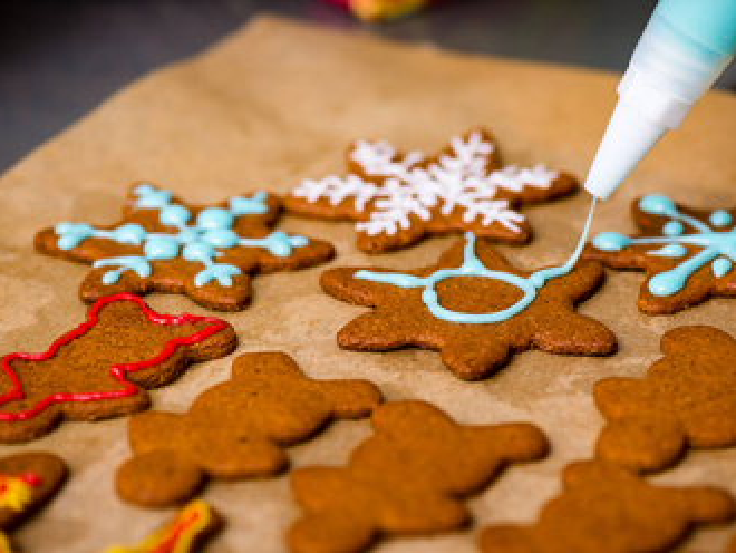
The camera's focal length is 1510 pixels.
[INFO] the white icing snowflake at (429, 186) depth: 41 centimetres
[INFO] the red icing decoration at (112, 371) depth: 34 centimetres
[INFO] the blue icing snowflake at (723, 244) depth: 38 centimetres
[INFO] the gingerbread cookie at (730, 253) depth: 38 centimetres
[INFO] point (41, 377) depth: 34 centimetres
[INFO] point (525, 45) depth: 52 centimetres
